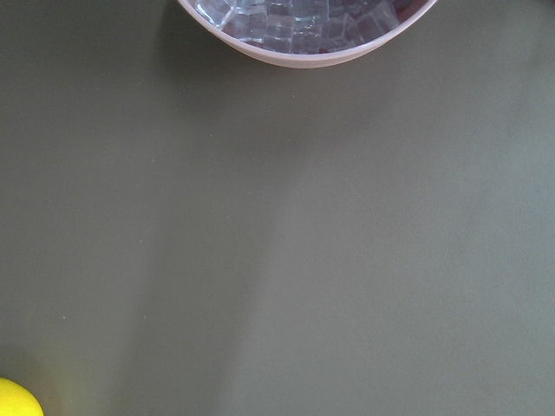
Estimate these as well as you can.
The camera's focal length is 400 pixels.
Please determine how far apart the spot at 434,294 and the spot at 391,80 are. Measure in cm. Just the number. 18.0
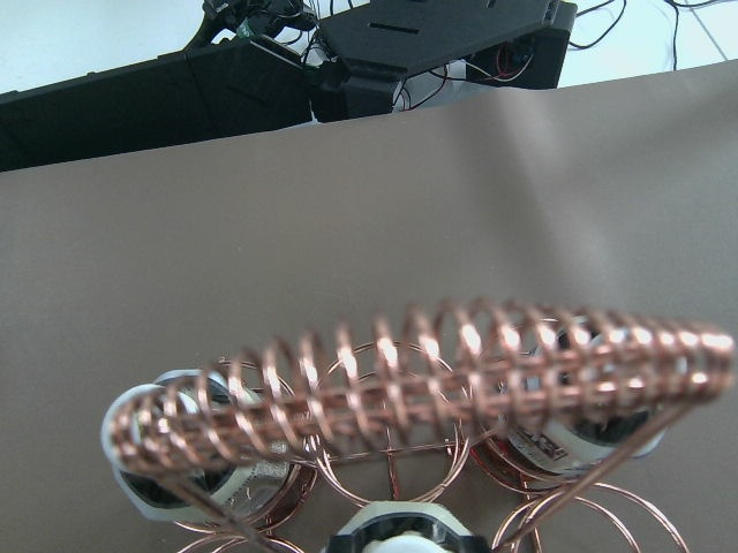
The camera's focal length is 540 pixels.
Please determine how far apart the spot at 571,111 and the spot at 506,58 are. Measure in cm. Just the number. 13.1
